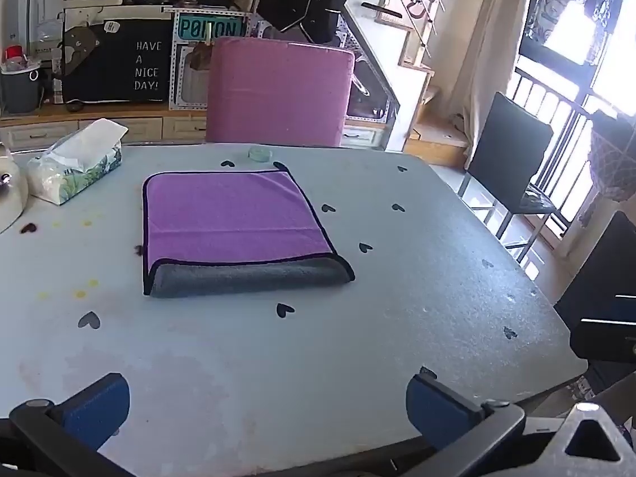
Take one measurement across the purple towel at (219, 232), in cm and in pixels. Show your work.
Real size ≈ 29.1 cm
Endpoints: (144, 234), (323, 230)
Size in the image = √((323 − 144)² + (234 − 230)²) = 179 px
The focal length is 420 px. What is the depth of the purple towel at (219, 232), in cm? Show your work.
Distance from the camera = focal length × real size / size in the image = 420 × 29.1 / 179 = 68.3 cm
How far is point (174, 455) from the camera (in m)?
0.387
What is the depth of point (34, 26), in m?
1.925
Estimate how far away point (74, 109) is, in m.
2.031
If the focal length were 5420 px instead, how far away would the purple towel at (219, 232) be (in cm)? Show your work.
Distance from the camera = focal length × real size / size in the image = 5420 × 29.1 / 179 = 881.1 cm
